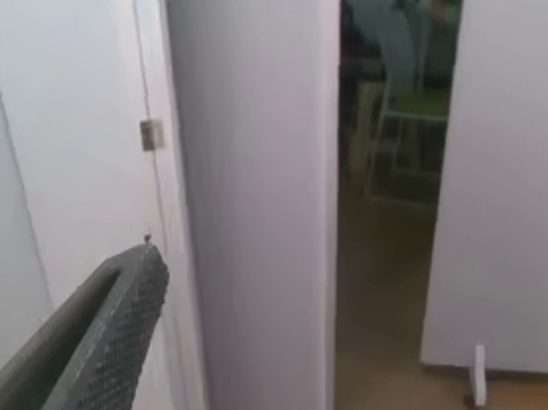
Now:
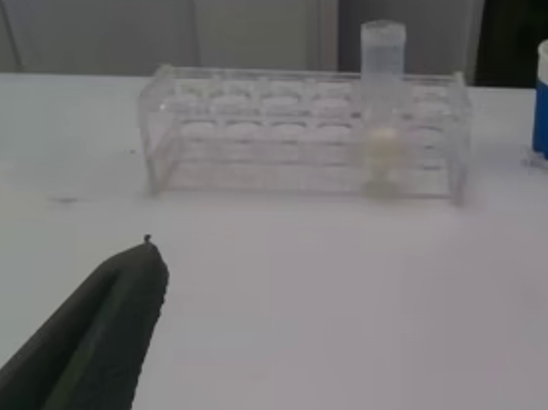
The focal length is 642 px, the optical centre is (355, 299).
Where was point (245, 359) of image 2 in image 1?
out of view
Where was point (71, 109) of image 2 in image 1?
out of view
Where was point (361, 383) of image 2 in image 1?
out of view
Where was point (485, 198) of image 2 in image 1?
out of view
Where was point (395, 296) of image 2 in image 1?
out of view
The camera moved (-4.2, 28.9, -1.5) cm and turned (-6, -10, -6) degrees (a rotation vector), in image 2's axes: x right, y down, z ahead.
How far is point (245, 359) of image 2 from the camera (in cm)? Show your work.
In image 1: out of view, so can't triangulate
Depth by eye ≈ 35.4 cm
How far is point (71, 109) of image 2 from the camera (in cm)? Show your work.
In image 1: out of view, so can't triangulate
Depth by eye ≈ 60.6 cm
